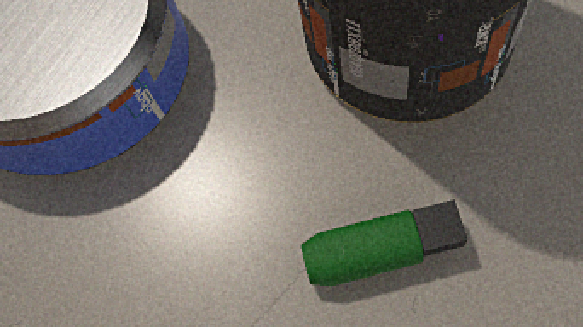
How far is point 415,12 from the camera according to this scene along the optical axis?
16.1cm

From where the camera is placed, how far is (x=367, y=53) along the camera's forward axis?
18.4 centimetres

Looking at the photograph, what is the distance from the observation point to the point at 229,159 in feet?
0.729

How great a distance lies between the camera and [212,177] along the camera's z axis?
0.723 ft

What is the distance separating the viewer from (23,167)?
0.218 m

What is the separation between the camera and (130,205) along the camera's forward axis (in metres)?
0.220

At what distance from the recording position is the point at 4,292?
0.214 m

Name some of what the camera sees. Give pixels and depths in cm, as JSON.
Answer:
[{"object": "plug", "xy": [382, 244], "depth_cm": 18.9}]

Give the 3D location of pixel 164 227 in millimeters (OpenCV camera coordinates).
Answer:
(-40, 21, 215)

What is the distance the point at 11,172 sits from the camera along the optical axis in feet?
0.755
